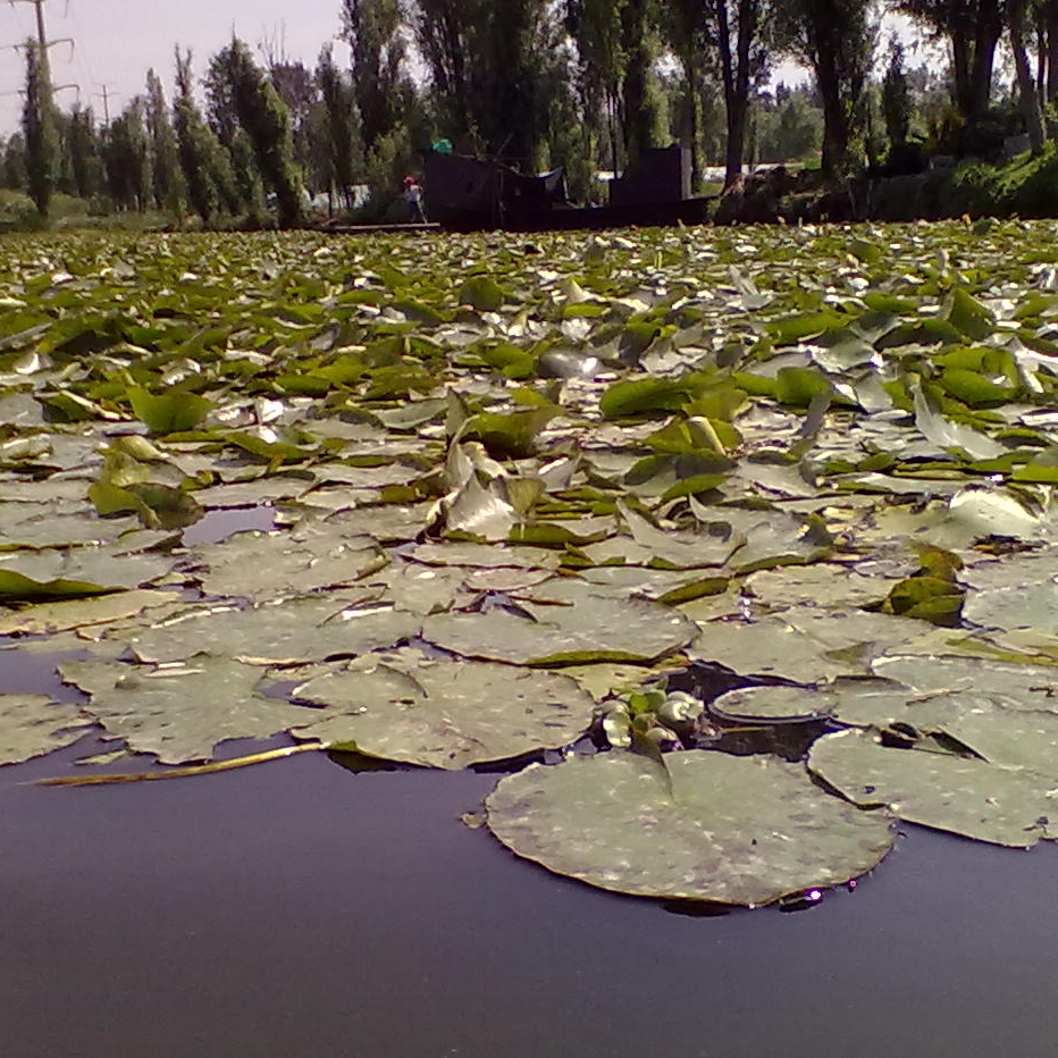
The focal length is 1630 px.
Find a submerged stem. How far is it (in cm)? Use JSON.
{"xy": [182, 767], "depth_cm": 83.7}
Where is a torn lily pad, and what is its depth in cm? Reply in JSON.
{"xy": [685, 828], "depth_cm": 80.4}
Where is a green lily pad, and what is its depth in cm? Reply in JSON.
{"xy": [1032, 779], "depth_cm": 81.7}
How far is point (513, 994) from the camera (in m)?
0.77
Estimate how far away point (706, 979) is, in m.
0.77
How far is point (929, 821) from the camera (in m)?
0.81
